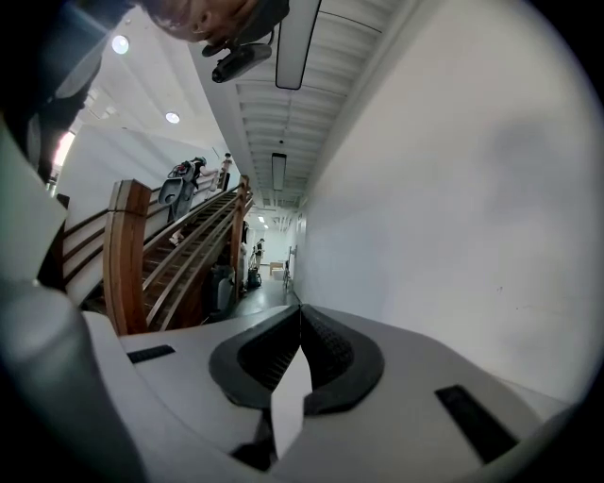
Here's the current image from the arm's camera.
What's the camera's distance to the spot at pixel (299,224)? 289.9 cm from the camera.
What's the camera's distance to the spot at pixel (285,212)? 343.9 cm from the camera.
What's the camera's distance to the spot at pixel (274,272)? 349.0 cm from the camera.
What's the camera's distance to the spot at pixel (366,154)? 73.2 cm from the camera.
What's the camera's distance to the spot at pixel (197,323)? 121.0 cm from the camera.
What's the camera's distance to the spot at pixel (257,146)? 172.2 cm from the camera.
